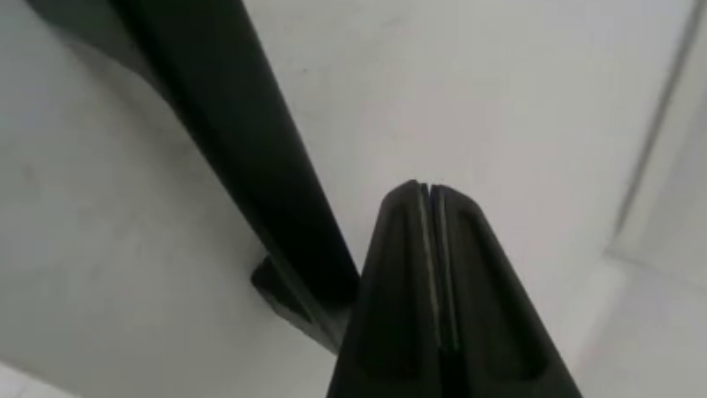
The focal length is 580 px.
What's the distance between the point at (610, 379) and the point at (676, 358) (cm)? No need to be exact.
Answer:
Around 8 centimetres, point to point.
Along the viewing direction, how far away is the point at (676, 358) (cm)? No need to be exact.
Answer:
About 67 centimetres.
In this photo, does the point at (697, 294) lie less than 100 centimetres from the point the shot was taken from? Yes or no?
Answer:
yes
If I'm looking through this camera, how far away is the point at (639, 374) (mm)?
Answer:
Estimated at 668 millimetres.
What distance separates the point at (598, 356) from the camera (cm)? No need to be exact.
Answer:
About 69 centimetres from the camera.
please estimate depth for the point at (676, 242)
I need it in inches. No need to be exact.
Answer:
It's 30 inches away.
